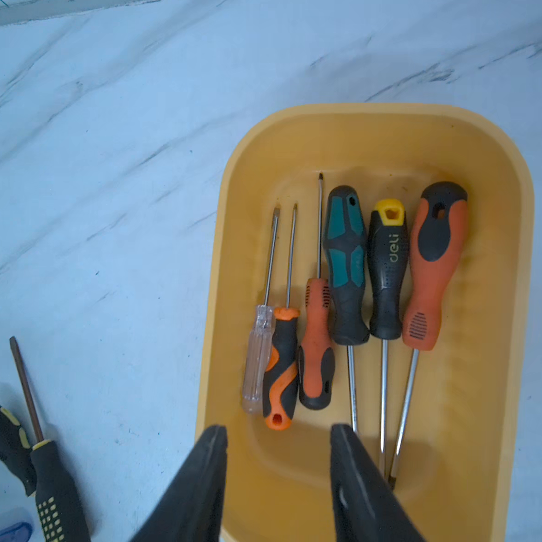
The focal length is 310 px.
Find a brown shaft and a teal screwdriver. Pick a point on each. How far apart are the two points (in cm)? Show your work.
Brown shaft: at (14, 347), depth ~ 29.5 cm
Teal screwdriver: at (343, 233), depth ~ 20.1 cm
Gap in the image plane ~ 30.7 cm
Depth gap = 29.5 - 20.1 = 9.4 cm
Distance = sqrt(gap in the image plane**2 + depth gap**2) = sqrt(30.7**2 + 9.4**2) = 32.1 cm
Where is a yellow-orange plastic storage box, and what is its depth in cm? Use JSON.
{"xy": [386, 149], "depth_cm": 20.0}
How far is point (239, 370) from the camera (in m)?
0.22
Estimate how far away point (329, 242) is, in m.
0.20
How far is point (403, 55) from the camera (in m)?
0.23
